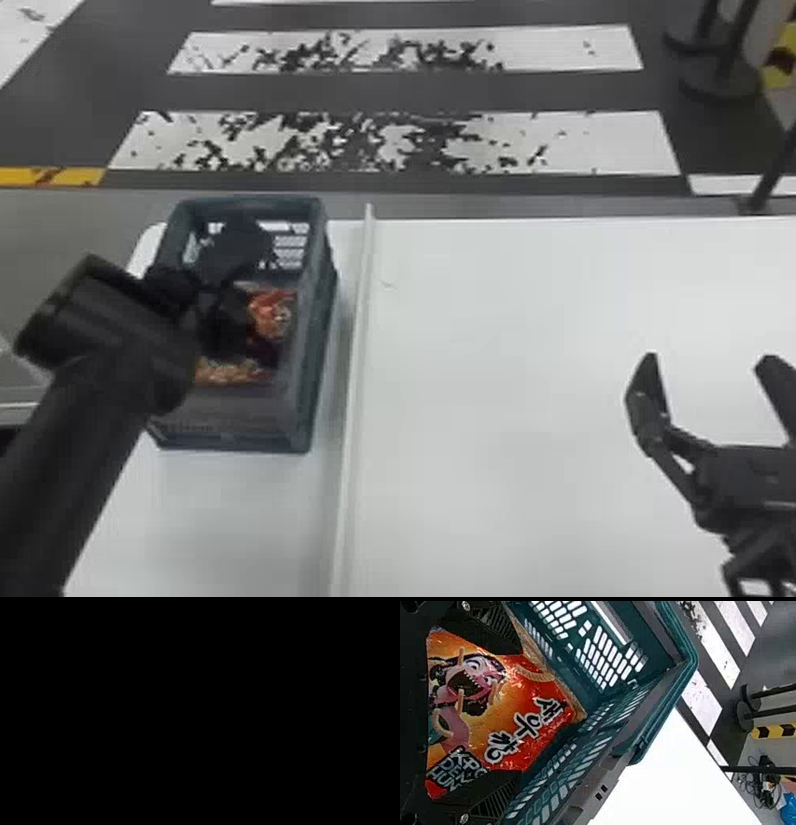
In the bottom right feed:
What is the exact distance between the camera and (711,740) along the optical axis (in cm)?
173.7

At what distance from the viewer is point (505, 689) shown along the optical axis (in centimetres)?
19.7

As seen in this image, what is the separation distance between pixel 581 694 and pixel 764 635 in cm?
381.1

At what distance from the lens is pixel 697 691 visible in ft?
5.835

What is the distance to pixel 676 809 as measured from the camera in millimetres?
349

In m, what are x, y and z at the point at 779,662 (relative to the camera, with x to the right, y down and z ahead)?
(2.778, -0.766, 3.072)

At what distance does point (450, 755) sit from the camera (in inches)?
6.53

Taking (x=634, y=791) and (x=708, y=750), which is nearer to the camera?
(x=634, y=791)

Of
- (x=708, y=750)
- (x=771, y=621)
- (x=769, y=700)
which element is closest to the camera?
(x=708, y=750)

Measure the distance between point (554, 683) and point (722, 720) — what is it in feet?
6.784

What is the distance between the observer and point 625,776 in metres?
0.308

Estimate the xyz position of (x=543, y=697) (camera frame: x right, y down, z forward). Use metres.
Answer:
(-0.059, -0.016, 0.219)

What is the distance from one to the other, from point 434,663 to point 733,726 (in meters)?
2.343

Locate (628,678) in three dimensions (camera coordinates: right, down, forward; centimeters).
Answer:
(3.7, -4.0, 24.6)

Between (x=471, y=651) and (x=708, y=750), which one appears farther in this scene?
(x=708, y=750)

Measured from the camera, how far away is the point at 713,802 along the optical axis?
40.2 cm

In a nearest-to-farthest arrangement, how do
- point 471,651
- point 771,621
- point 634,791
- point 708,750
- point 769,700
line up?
point 471,651 → point 634,791 → point 708,750 → point 769,700 → point 771,621

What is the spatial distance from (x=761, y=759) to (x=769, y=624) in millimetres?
2387

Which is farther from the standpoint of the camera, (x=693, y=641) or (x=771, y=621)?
(x=771, y=621)

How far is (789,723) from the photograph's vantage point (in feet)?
6.167

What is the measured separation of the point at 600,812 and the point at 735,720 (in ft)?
7.310

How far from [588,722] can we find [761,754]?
8.475 feet

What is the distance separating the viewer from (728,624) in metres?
2.391
